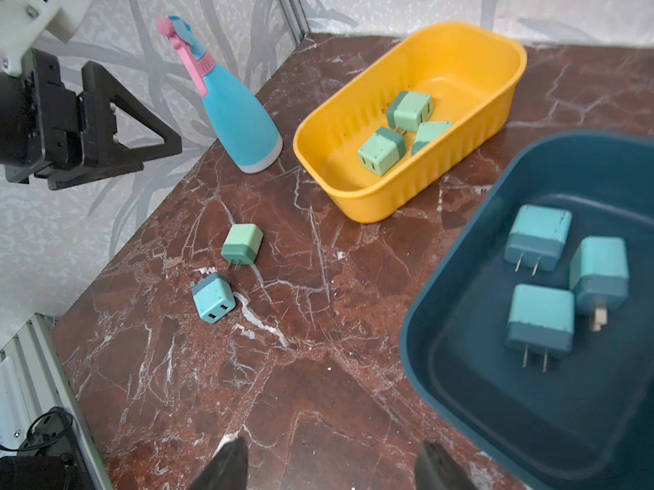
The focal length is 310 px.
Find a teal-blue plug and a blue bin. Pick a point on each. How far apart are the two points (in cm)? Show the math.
Teal-blue plug: at (600, 268), depth ≈ 22.7 cm
Blue bin: at (603, 430), depth ≈ 21.8 cm
Offset across the image ≈ 10.6 cm
Depth offset = 22.7 - 21.8 = 0.9 cm
Distance = sqrt(offset across the image^2 + depth offset^2) = sqrt(10.6^2 + 0.9^2) = 10.6 cm
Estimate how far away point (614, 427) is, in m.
0.217
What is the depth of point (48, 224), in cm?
51.1
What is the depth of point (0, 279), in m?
0.496
